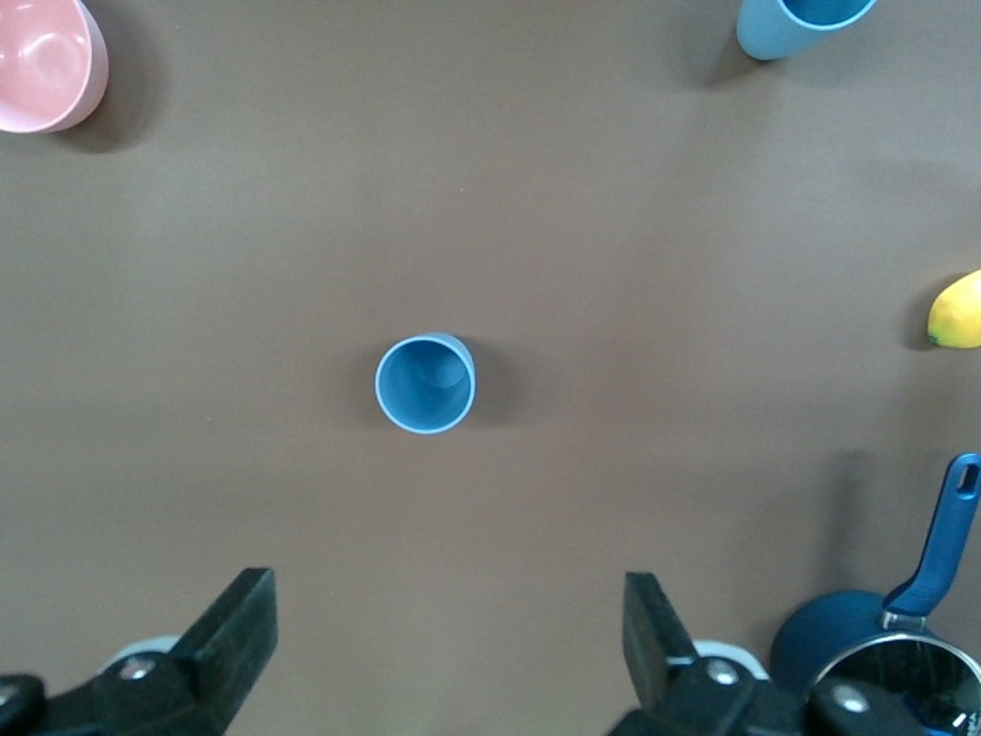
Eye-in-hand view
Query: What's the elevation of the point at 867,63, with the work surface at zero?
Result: about 0.0 inches
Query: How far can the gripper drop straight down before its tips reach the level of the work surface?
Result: about 16.2 inches
